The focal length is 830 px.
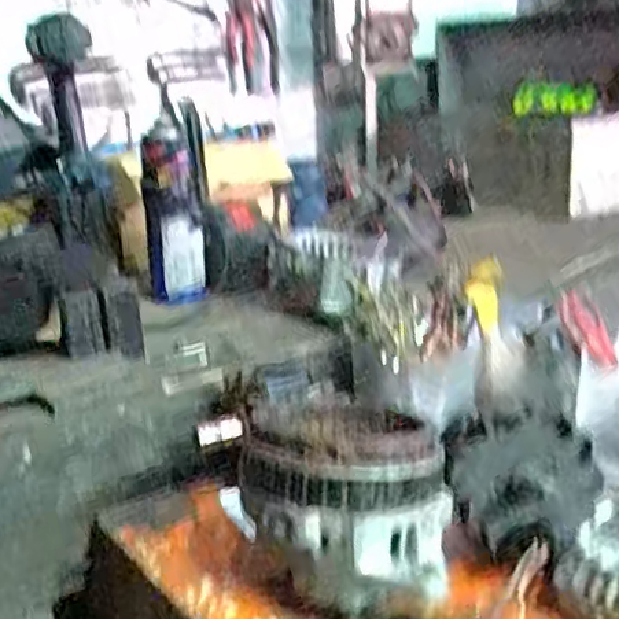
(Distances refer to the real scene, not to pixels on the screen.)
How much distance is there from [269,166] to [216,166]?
0.117 meters

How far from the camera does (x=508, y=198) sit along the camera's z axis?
4.754 feet

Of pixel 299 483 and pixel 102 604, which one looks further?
pixel 102 604

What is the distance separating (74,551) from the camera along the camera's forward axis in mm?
694

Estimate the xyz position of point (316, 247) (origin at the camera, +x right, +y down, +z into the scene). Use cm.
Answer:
(0.8, -7.5, 102.0)

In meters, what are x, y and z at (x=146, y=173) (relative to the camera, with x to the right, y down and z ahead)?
(-0.197, -0.164, 1.001)

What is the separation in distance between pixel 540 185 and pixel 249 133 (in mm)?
532

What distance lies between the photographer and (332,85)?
171.8 cm

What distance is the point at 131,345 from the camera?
0.764m

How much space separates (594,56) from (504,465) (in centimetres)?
124.6

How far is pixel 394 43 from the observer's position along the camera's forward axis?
5.014 feet

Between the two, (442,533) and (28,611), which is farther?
(28,611)

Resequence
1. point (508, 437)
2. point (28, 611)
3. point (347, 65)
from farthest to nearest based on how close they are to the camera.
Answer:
1. point (347, 65)
2. point (28, 611)
3. point (508, 437)

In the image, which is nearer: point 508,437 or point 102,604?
point 508,437

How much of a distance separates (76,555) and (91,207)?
1.677 feet

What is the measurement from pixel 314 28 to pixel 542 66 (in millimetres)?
449

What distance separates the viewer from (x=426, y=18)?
190.1cm

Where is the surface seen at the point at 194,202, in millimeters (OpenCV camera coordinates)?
(-137, -127, 986)

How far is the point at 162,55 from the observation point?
147.3cm

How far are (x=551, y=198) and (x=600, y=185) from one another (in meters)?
0.088

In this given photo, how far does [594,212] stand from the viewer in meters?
1.425

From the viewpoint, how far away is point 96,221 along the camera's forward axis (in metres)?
1.101

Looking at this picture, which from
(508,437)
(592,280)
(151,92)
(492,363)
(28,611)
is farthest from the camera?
(151,92)
